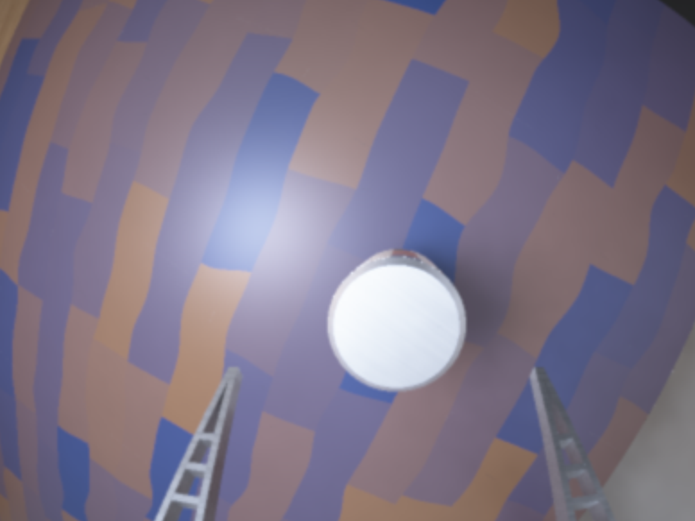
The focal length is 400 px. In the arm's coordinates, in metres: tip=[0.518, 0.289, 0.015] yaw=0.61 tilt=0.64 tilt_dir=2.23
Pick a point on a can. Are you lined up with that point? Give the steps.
Can: at (396, 321)
Going straight down, the gripper lands at: (391, 326)
Error right in the picture ≈ 0.003 m
Error up in the picture ≈ 0.003 m
Picture right, in the arm's axes = (cos(yaw), sin(yaw)) = (cos(0.61), sin(0.61)) = (0.820, 0.573)
Picture up, in the arm's axes = (-sin(yaw), cos(yaw)) = (-0.573, 0.820)
Move = error right · picture right + error up · picture up = 0.003 · (0.820, 0.573) + 0.003 · (-0.573, 0.820) = (0.001, 0.004) m
Target = tip + move = (0.518, 0.289) + (0.001, 0.004) = (0.519, 0.293) m
Distance to move = √(0.001² + 0.004²) = 0.004 m
Lined up (within 0.02 m)? 0.004 < 0.02, so yes
